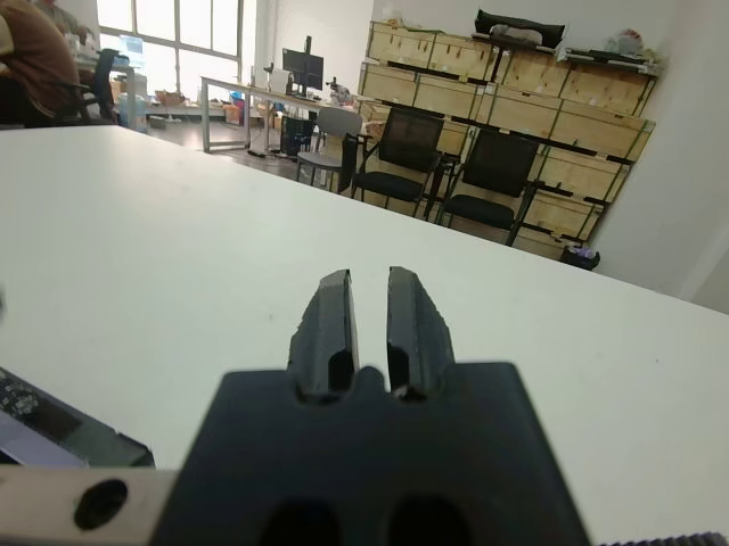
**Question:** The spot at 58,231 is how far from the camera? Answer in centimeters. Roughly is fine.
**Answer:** 33 cm

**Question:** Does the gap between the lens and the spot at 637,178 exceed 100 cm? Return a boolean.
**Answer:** true

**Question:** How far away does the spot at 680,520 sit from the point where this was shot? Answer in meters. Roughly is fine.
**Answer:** 0.19 m

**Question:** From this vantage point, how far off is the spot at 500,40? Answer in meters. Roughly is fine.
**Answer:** 2.31 m

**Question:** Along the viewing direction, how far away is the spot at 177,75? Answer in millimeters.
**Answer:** 4180 mm

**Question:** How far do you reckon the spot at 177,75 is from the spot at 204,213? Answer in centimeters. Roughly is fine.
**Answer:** 509 cm

